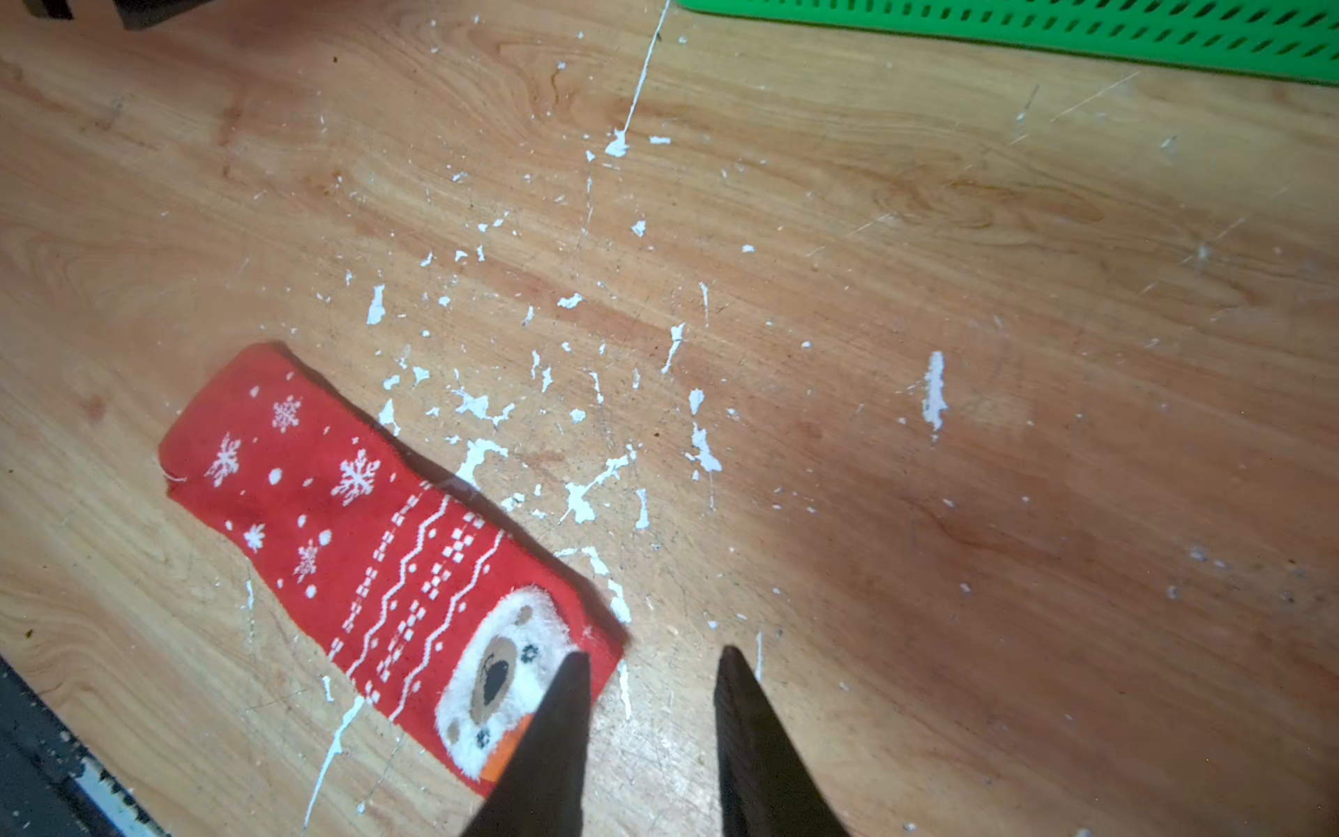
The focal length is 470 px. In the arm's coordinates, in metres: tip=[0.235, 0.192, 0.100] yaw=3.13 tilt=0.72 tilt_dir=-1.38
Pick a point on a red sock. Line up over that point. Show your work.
Red sock: pixel (439, 614)
Going straight down, the gripper lands at: (698, 610)
Error right in the image ≈ -0.104 m
Error up in the image ≈ -0.004 m
Image right, in the arm's axes = (cos(yaw), sin(yaw)) = (cos(3.13), sin(3.13)) = (-1.000, 0.012)
Image up, in the arm's axes = (-sin(yaw), cos(yaw)) = (-0.012, -1.000)
Move = error right · image right + error up · image up = -0.104 · (-1.000, 0.012) + (-0.004) · (-0.012, -1.000) = (0.104, 0.003) m
New position = tip + move = (0.235, 0.192) + (0.104, 0.003) = (0.339, 0.195) m
Length of the move = √(0.104² + 0.003²) = 0.104 m
Lined up already (within 0.02 m)? 0.104 ≥ 0.02, so no
